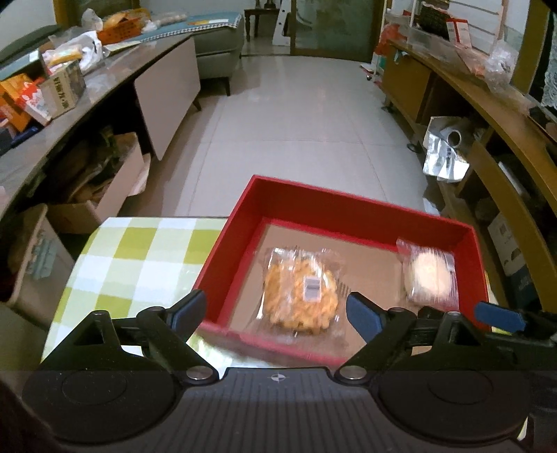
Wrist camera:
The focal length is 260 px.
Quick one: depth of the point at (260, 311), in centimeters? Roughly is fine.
That's 26 centimeters.

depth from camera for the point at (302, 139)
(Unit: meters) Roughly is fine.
0.93 meters, roughly.

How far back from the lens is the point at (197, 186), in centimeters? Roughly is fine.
About 78 centimeters.

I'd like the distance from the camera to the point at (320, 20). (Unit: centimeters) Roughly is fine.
Approximately 158 centimeters.

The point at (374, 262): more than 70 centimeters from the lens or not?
no

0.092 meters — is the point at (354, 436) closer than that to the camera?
yes

